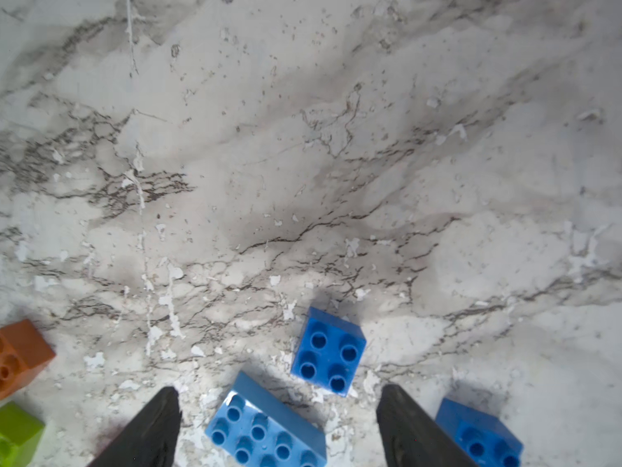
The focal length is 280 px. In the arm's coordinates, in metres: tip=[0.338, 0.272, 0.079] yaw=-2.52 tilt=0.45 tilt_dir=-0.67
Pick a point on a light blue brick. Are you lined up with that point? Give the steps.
Light blue brick: pixel (267, 437)
Spot straight below the gripper: (289, 332)
Error right in the picture ≈ -0.010 m
Error up in the picture ≈ -0.048 m
Picture right, in the arm's axes = (cos(yaw), sin(yaw)) = (cos(-2.52), sin(-2.52)) = (-0.813, -0.582)
Picture up, in the arm's axes = (-sin(yaw), cos(yaw)) = (0.582, -0.813)
Move = error right × picture right + error up × picture up = -0.010 × (-0.813, -0.582) + (-0.048) × (0.582, -0.813) = (-0.020, 0.045) m
Goal = tip + move = (0.338, 0.272) + (-0.020, 0.045) = (0.318, 0.317) m
Distance to move = √((-0.020)² + 0.045²) = 0.049 m
Lined up (within 0.02 m)? 0.049 ≥ 0.02, so no
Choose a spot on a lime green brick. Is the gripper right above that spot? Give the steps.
Lime green brick: pixel (1, 442)
Spot straight below the gripper: (289, 332)
Error right in the picture ≈ -0.180 m
Error up in the picture ≈ -0.069 m
Picture right, in the arm's axes = (cos(yaw), sin(yaw)) = (cos(-2.52), sin(-2.52)) = (-0.813, -0.582)
Picture up, in the arm's axes = (-sin(yaw), cos(yaw)) = (0.582, -0.813)
Move = error right × picture right + error up × picture up = -0.180 × (-0.813, -0.582) + (-0.069) × (0.582, -0.813) = (0.106, 0.161) m
Goal = tip + move = (0.338, 0.272) + (0.106, 0.161) = (0.444, 0.433) m
Distance to move = √(0.106² + 0.161²) = 0.193 m
Lined up (within 0.02 m)? 0.193 ≥ 0.02, so no
